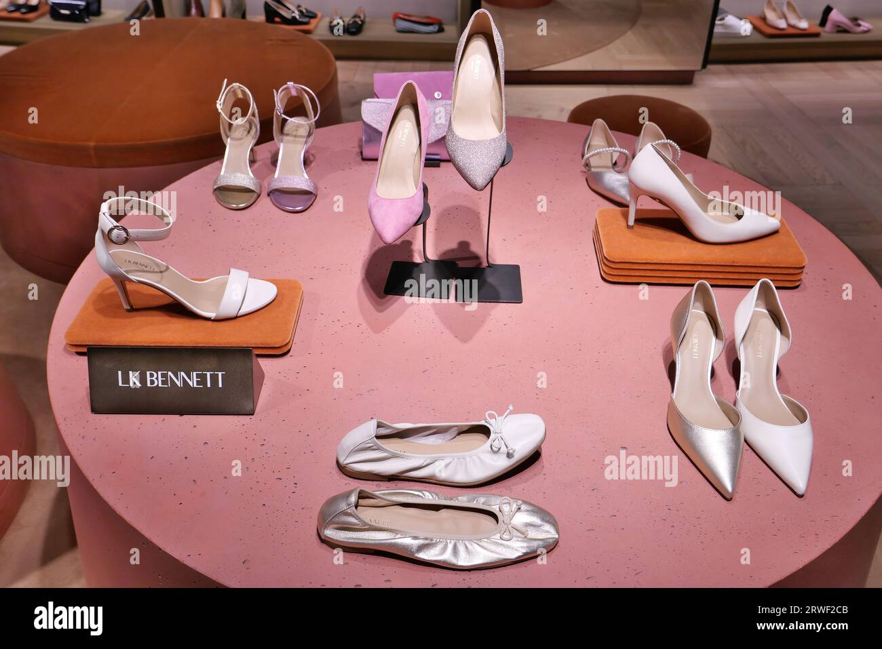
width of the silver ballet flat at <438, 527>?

0.2 ft

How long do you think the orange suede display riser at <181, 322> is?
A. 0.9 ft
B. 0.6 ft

A

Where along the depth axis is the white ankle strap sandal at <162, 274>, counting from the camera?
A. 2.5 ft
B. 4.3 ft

B

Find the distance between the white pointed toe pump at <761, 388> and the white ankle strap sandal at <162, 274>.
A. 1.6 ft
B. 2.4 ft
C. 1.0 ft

B

